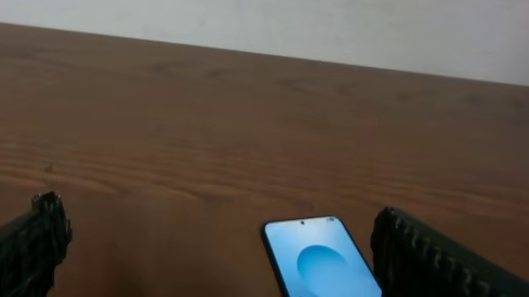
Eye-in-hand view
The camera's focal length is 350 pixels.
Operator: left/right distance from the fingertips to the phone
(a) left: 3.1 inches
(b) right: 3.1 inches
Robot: (b) right: 3.1 inches
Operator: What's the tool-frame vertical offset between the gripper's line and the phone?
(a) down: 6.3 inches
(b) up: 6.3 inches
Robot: (a) down: 6.3 inches
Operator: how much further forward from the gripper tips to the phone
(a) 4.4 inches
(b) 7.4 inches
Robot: (a) 4.4 inches
